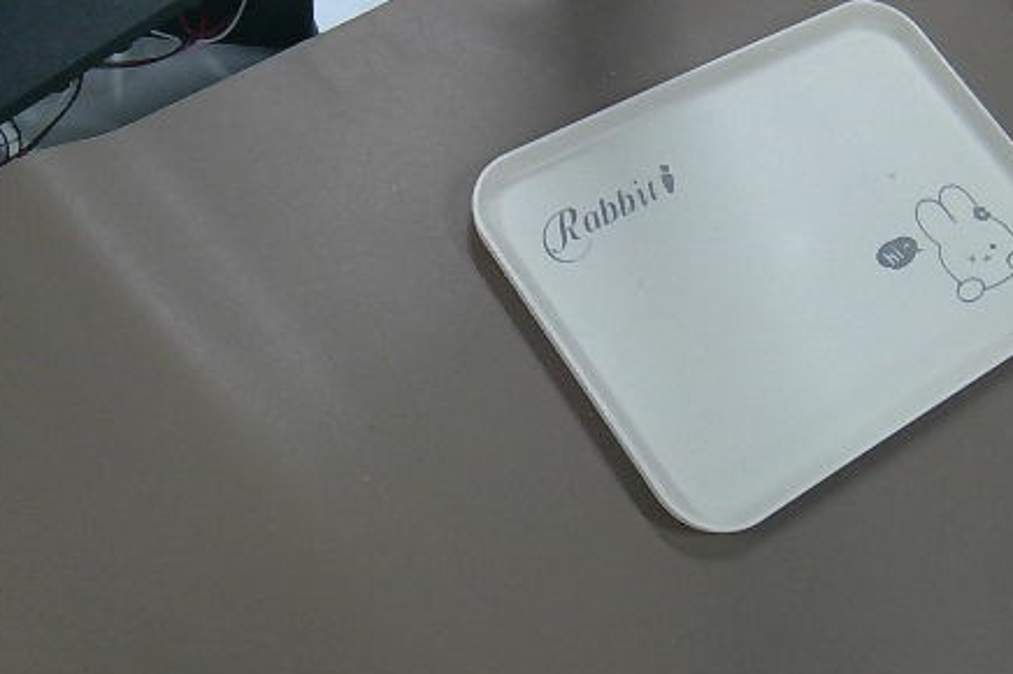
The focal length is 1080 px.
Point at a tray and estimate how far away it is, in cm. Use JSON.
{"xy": [777, 252], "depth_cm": 56.7}
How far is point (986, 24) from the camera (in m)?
0.661
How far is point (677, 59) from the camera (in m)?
0.600
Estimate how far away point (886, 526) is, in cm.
52.4
